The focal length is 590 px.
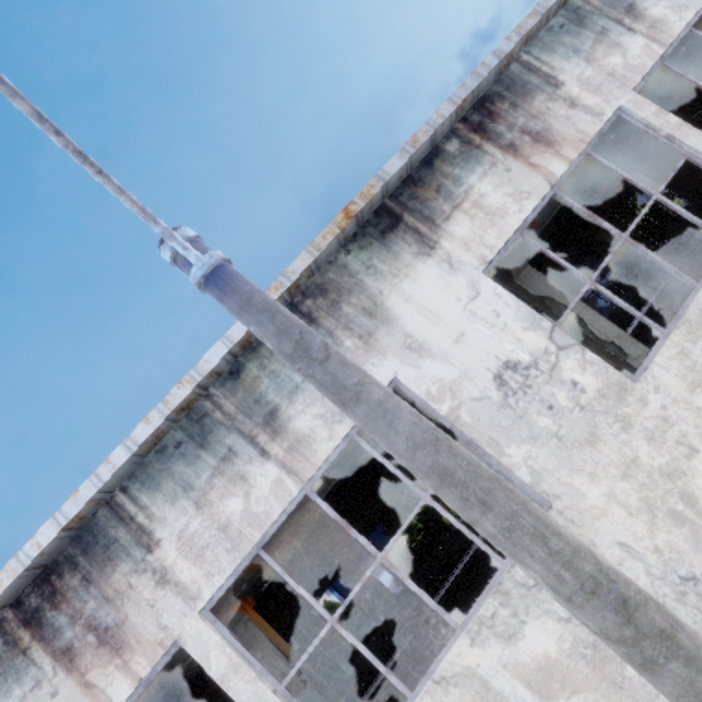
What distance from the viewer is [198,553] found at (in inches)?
316

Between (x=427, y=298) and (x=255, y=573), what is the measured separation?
5676 millimetres

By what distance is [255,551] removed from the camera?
8090mm

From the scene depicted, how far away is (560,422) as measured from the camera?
774 cm

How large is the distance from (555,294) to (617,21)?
4.98 m

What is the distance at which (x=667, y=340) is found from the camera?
25.5 ft

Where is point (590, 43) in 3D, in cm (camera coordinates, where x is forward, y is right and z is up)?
(909, 405, 521)

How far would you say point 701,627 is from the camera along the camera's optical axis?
6.95m

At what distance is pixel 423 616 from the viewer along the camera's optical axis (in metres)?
23.1

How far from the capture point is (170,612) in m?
7.92

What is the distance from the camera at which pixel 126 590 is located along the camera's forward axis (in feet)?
26.5

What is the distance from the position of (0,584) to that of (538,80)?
10.2 m

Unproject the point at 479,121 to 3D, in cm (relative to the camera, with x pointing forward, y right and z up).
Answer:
(900, 209, 372)

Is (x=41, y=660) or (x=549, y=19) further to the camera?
(x=549, y=19)

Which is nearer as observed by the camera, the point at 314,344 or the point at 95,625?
the point at 314,344

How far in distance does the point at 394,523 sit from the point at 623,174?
2696cm

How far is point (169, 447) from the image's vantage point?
8426 millimetres

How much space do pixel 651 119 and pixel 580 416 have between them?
495 cm

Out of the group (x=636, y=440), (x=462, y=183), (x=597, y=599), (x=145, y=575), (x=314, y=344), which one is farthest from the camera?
(x=462, y=183)

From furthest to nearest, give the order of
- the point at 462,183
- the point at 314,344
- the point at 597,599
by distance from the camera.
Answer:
1. the point at 462,183
2. the point at 314,344
3. the point at 597,599

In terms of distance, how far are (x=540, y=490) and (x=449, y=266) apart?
3306 mm

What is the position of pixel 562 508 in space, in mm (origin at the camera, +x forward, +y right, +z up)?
(7490, 2727, -1977)
